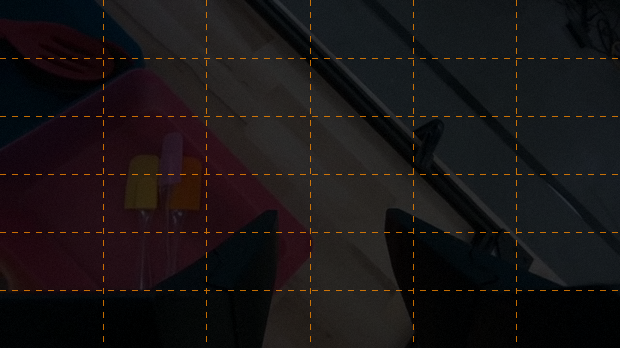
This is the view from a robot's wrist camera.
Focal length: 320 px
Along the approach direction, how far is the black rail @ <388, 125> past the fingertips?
Approx. 333 millimeters
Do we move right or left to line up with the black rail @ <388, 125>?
Right
